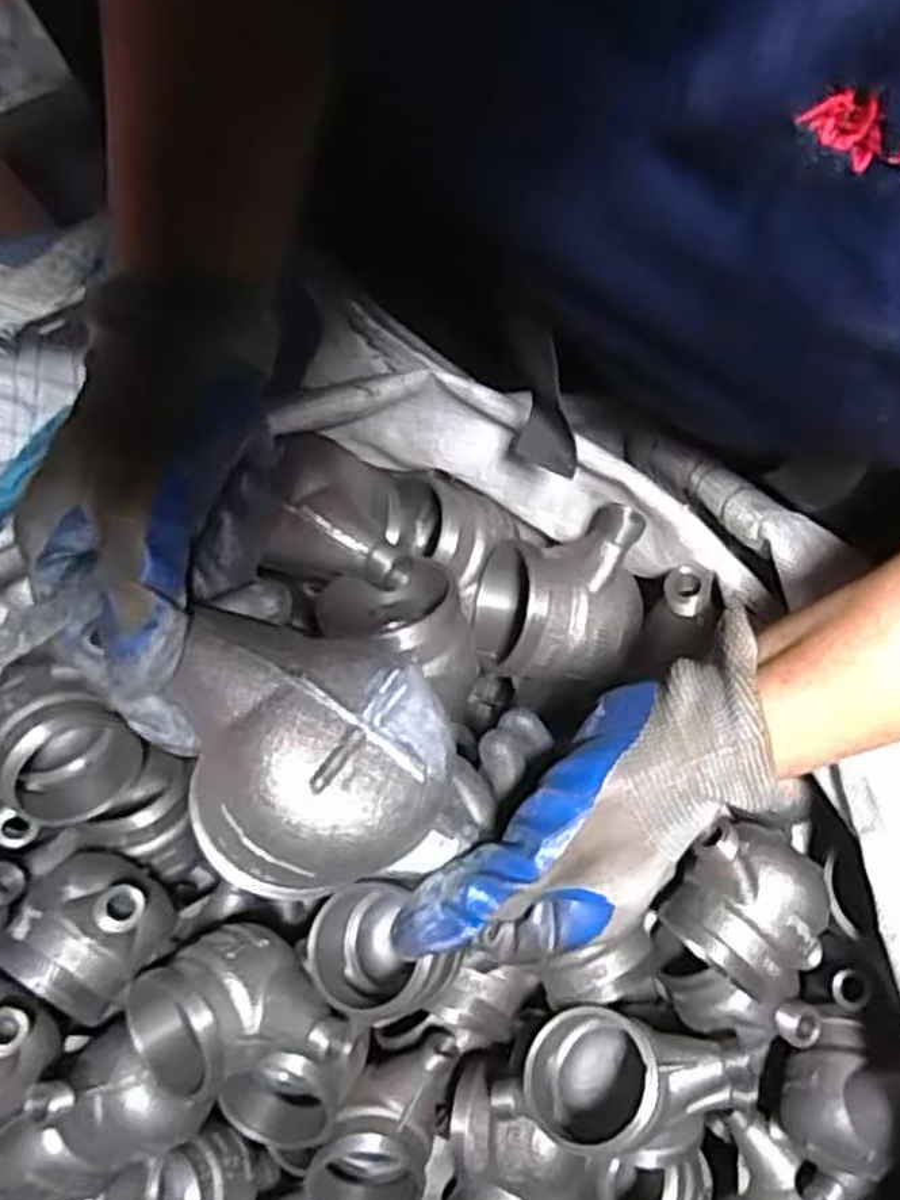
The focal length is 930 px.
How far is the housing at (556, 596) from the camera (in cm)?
53.5
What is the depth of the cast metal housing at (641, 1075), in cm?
57.8
